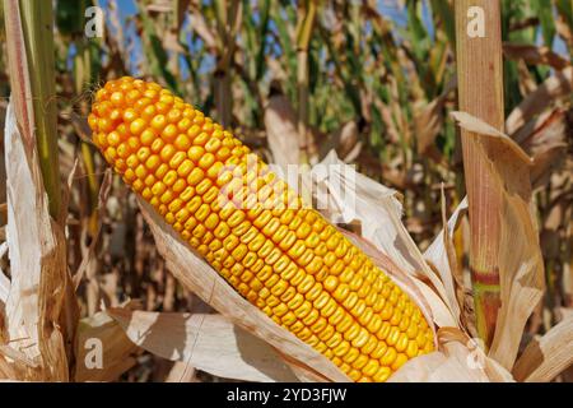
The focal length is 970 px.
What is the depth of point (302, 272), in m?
0.433
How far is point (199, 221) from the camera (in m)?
0.424
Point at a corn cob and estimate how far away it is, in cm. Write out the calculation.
Pixel: (257, 230)
Endpoints: (97, 92), (405, 360)
Apparent size = sqrt((405 - 97)**2 + (360 - 92)**2) = 408 px
Real size ~ 18.1 cm
Distance = focal length * real size / apparent size = 970 * 18.1 / 408 = 43.0 cm
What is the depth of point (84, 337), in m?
0.469
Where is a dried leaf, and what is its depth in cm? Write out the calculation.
Pixel: (231, 297)
Endpoints: (139, 203), (348, 379)
Apparent size = sqrt((348 - 139)**2 + (379 - 203)**2) = 273 px
Real size ~ 12.1 cm
Distance = focal length * real size / apparent size = 970 * 12.1 / 273 = 43.0 cm
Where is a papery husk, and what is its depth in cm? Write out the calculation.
Pixel: (511, 240)
Endpoints: (501, 133), (511, 367)
Apparent size = sqrt((511 - 501)**2 + (367 - 133)**2) = 234 px
Real size ~ 9.6 cm
Distance = focal length * real size / apparent size = 970 * 9.6 / 234 = 39.8 cm
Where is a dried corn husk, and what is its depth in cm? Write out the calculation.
Pixel: (204, 344)
Endpoints: (107, 313), (296, 376)
Apparent size = sqrt((296 - 107)**2 + (376 - 313)**2) = 199 px
Real size ~ 9.5 cm
Distance = focal length * real size / apparent size = 970 * 9.5 / 199 = 46.3 cm
